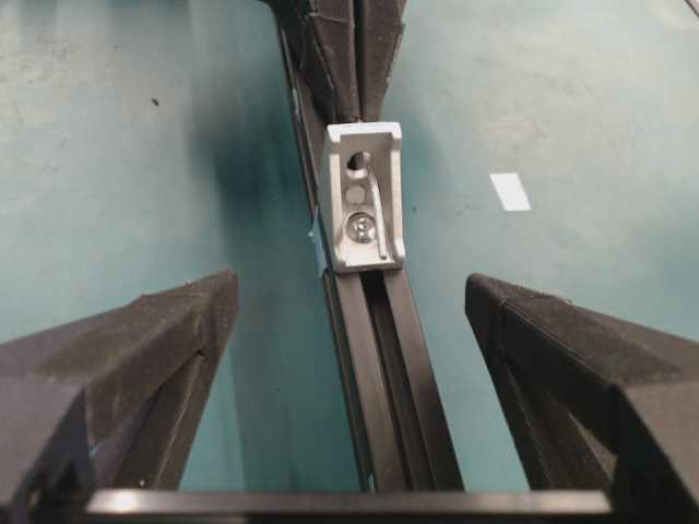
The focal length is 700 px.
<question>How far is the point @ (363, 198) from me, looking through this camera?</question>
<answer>189 millimetres</answer>
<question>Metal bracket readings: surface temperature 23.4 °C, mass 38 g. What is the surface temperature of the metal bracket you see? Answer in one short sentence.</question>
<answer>The metal bracket's surface temperature is 23.4 °C.</answer>
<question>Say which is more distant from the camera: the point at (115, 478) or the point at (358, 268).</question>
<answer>the point at (358, 268)</answer>
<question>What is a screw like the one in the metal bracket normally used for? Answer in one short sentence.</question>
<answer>It is normally used to fasten parts together.</answer>
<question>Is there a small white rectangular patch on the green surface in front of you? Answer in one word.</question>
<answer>Yes</answer>
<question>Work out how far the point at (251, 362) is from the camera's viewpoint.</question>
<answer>204 millimetres</answer>
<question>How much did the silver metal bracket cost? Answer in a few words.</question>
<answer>I can't tell from the photo.</answer>
